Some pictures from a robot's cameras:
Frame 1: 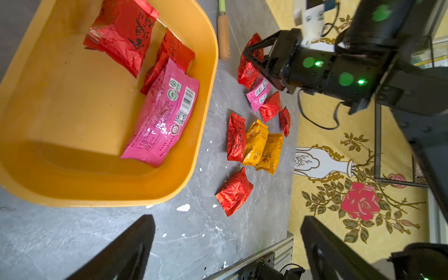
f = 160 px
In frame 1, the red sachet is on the left.
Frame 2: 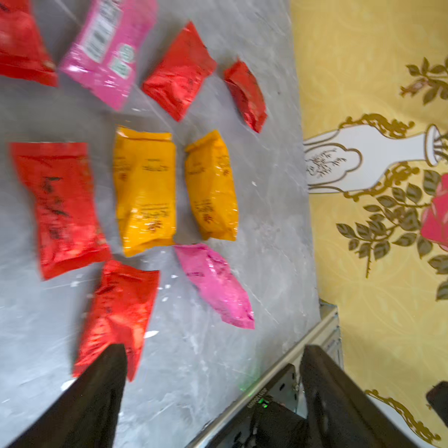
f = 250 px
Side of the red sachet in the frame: left.
